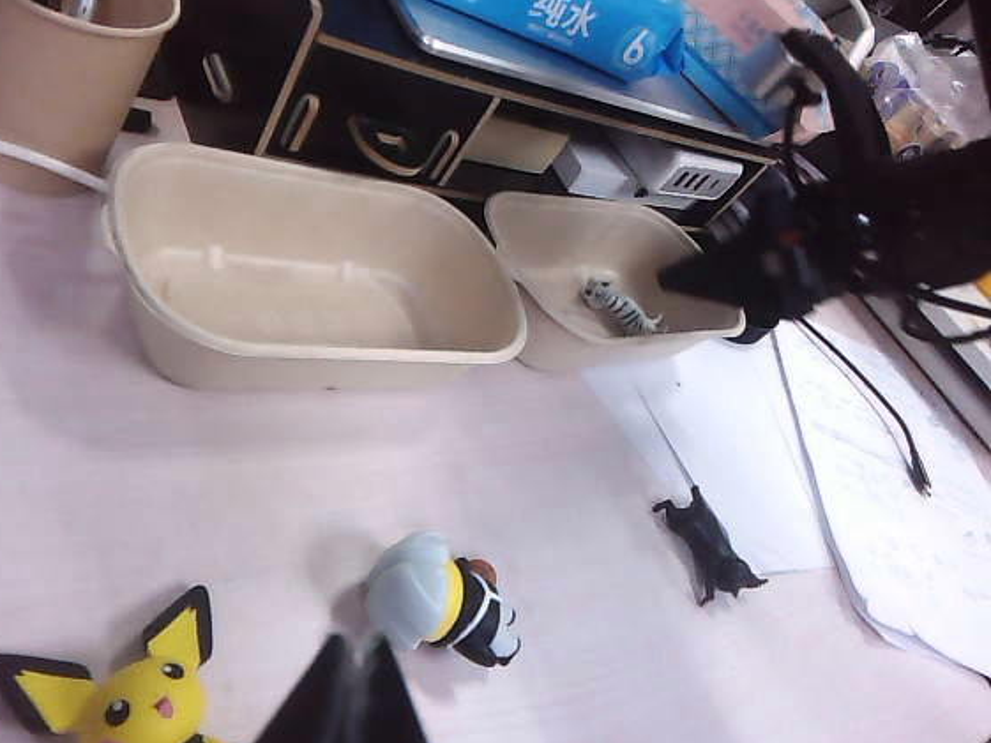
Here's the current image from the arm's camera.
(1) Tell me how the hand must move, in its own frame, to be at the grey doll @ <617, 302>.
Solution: right 0.117 metres; down 0.144 metres; forward 0.390 metres
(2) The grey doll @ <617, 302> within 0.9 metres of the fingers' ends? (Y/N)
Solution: Y
